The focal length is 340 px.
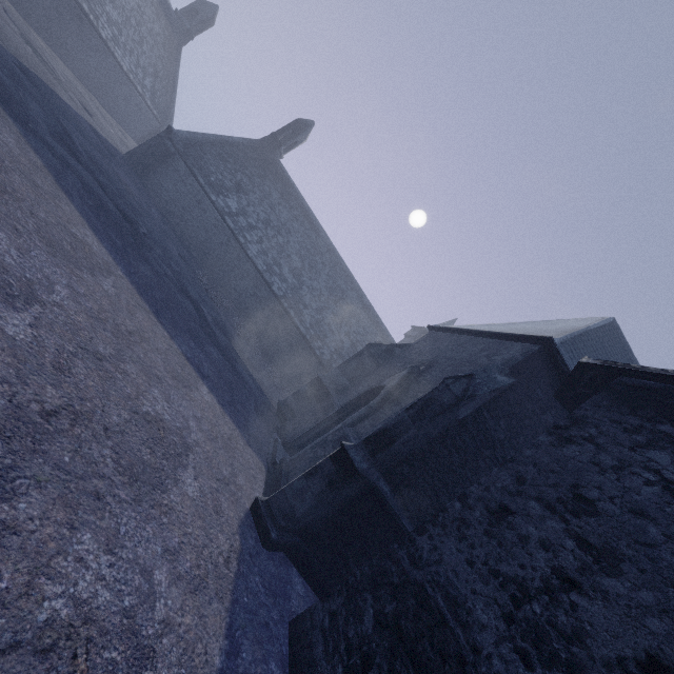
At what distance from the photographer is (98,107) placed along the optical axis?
22516 mm

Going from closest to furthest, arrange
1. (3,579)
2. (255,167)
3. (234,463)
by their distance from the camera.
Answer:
(3,579) → (234,463) → (255,167)

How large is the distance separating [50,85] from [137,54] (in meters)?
15.7

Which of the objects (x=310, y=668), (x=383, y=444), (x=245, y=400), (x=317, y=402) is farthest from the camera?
(x=317, y=402)

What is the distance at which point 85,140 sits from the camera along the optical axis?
13656 millimetres

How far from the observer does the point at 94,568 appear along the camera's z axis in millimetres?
3268

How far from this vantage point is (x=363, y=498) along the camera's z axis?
24.4ft

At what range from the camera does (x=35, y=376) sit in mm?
4039

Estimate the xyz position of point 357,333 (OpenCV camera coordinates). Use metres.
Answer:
(1.59, -0.29, 26.08)

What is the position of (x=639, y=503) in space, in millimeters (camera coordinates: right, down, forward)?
(3720, 2051, 4141)

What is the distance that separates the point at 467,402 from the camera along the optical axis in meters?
7.22

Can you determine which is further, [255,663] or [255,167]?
[255,167]

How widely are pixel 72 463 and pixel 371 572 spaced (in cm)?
471

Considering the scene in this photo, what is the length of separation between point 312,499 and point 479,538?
3038 mm

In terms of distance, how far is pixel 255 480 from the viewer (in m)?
8.12

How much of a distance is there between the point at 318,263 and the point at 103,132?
14.7 metres

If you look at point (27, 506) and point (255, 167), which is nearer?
point (27, 506)

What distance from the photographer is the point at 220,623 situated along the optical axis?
4.30m

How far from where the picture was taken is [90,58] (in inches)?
864

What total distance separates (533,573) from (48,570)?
514 centimetres

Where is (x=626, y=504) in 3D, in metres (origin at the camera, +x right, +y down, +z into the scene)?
(3.62, 2.10, 4.22)

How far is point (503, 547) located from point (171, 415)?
590 centimetres

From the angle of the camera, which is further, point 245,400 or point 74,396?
point 245,400
